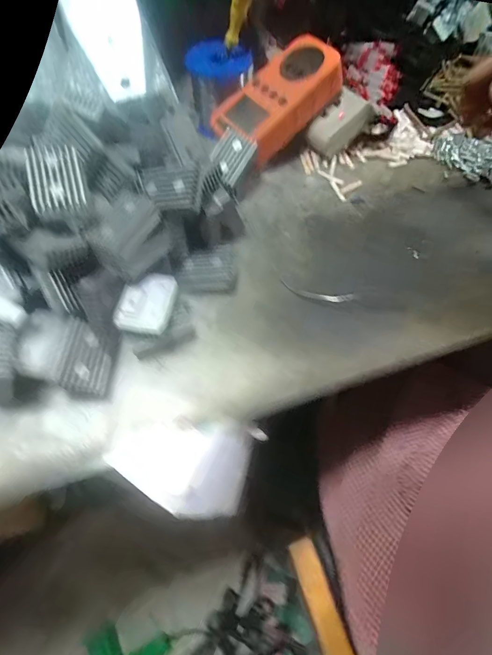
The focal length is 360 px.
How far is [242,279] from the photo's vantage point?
0.293 meters

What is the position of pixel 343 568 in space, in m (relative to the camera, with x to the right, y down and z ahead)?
(0.101, 0.252, 0.377)

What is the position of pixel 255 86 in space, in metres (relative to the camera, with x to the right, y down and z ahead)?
(0.009, -0.232, 0.348)

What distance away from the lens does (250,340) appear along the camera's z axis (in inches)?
10.59

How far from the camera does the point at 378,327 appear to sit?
0.278 metres

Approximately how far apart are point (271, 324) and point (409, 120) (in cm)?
30.1

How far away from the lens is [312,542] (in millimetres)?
489

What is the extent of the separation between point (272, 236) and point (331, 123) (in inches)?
5.47

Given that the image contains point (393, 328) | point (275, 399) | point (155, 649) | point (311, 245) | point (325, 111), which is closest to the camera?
point (275, 399)

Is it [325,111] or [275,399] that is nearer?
[275,399]

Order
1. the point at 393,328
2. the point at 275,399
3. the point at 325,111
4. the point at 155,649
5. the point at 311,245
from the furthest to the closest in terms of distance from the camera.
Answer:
1. the point at 155,649
2. the point at 325,111
3. the point at 311,245
4. the point at 393,328
5. the point at 275,399

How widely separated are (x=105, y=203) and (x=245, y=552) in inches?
35.33

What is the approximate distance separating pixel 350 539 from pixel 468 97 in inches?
16.36

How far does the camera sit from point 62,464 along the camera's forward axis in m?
0.223

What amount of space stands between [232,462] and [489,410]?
20.4 cm

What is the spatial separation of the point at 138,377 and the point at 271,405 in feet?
0.310

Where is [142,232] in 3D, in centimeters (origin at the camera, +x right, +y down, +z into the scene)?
(-7.0, -6.5, 24.5)

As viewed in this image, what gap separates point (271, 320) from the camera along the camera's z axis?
278 mm

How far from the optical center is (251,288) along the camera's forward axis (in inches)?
11.47

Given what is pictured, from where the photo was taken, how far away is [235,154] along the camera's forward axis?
318 millimetres

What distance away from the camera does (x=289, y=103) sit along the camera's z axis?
1.080 feet

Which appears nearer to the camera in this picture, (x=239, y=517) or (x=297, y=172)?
(x=297, y=172)

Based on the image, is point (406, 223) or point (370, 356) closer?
point (370, 356)
